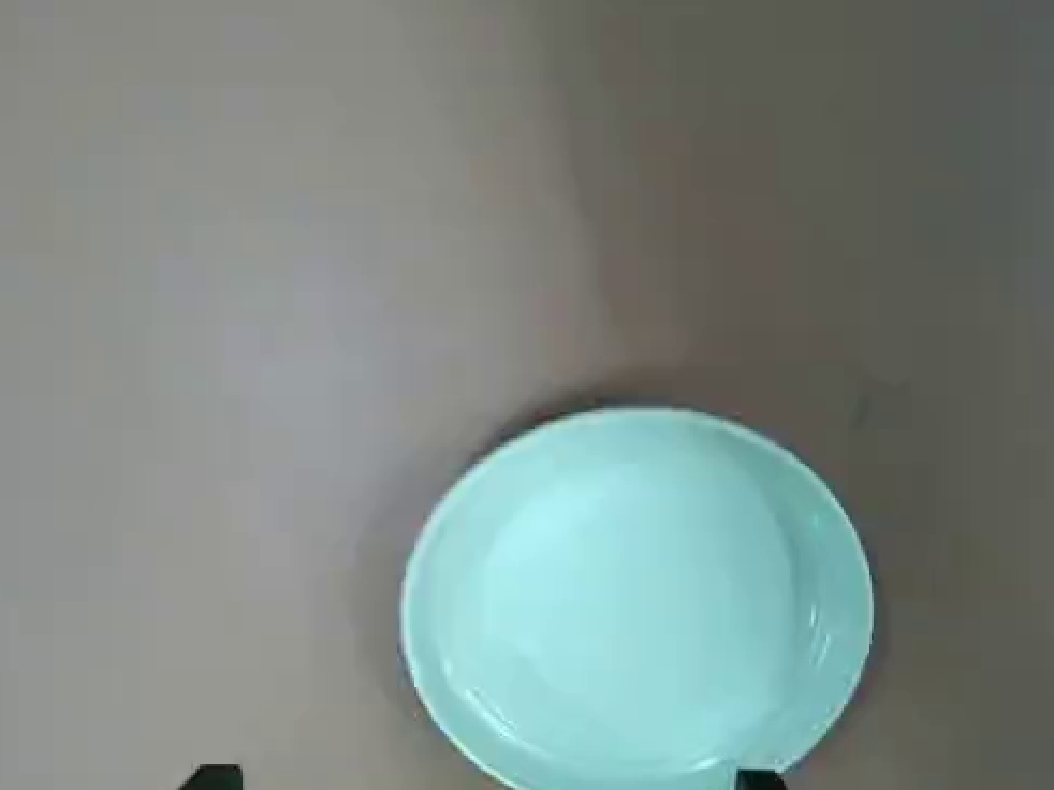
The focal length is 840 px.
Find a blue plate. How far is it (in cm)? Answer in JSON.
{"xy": [636, 595], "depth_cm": 35.8}
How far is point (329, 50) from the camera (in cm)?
28.7
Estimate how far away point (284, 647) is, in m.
0.381
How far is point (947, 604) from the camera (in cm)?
35.9
